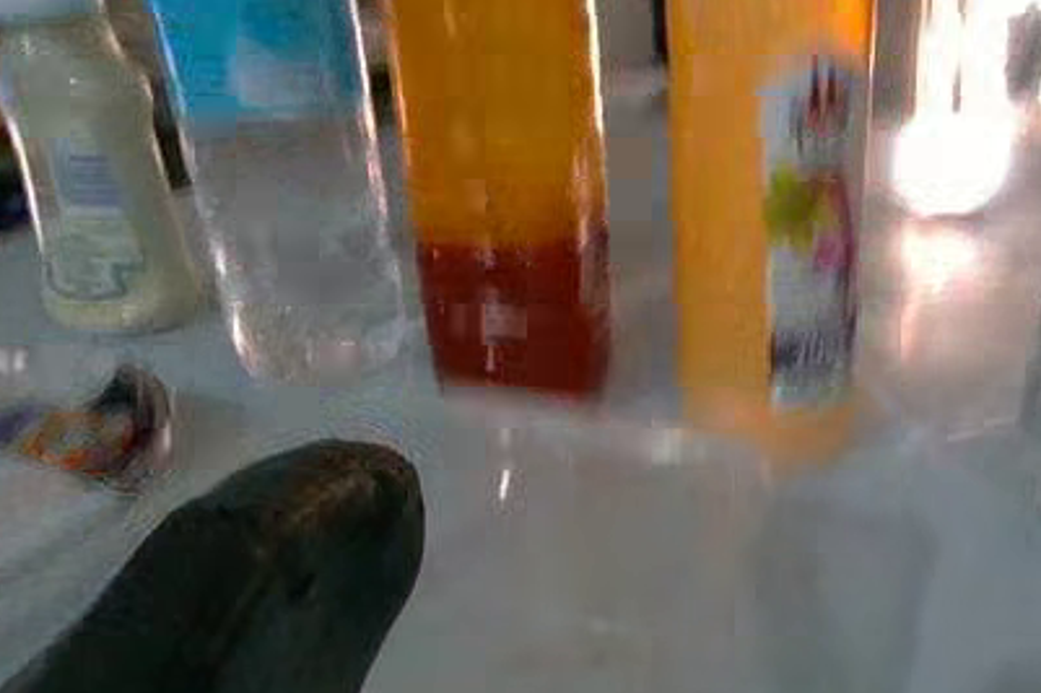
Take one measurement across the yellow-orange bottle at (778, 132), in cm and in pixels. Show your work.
Real span ≈ 4.8 cm
Edges: (673, 132), (863, 132)
Span in pixels = 863 - 673 = 190 px
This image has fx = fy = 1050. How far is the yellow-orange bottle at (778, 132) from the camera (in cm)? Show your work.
Distance from the camera = focal length × real span / span in pixels = 1050 × 4.8 / 190 = 26.5 cm
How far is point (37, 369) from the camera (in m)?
0.317
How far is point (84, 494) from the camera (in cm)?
25.2
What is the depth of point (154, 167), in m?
0.416
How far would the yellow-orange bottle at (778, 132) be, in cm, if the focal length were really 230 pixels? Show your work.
Distance from the camera = focal length × real span / span in pixels = 230 × 4.8 / 190 = 5.8 cm
